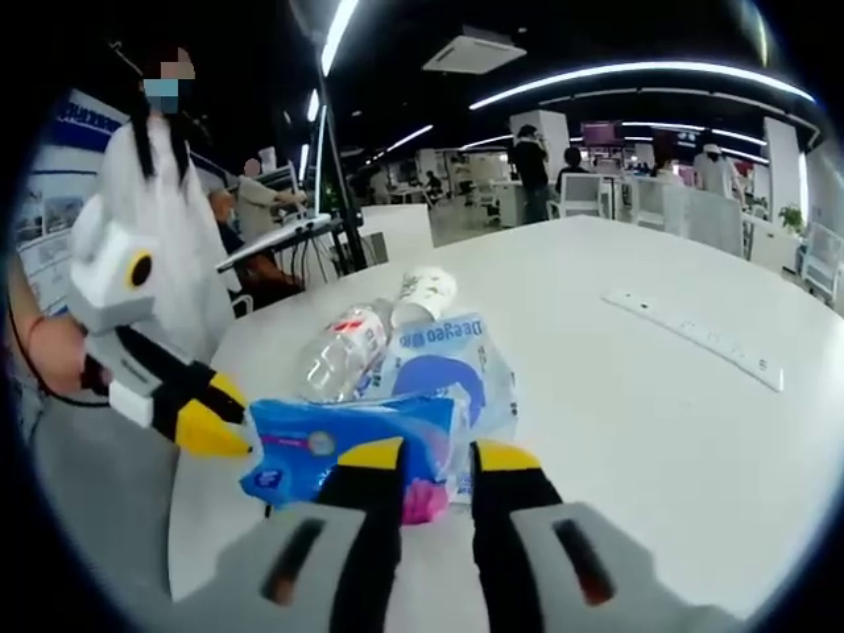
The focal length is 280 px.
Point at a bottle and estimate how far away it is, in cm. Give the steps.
Position in the image: (347, 348)
Opposite edges: (320, 333), (370, 366)
Size in pixels = √((370 − 320)² + (366 − 333)²) = 60 px
Real size ≈ 5.9 cm
Depth = focal length × real size / size in pixels = 280 × 5.9 / 60 = 27.5 cm
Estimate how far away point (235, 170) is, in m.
3.570
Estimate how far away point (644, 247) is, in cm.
51.3
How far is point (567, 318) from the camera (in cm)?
31.2
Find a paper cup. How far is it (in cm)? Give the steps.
Position in the image: (429, 289)
Opposite edges: (400, 292), (446, 307)
Size in pixels = √((446 − 400)² + (307 − 292)²) = 48 px
Real size ≈ 5.6 cm
Depth = focal length × real size / size in pixels = 280 × 5.6 / 48 = 32.7 cm
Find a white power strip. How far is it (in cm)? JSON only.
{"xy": [657, 313], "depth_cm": 27.9}
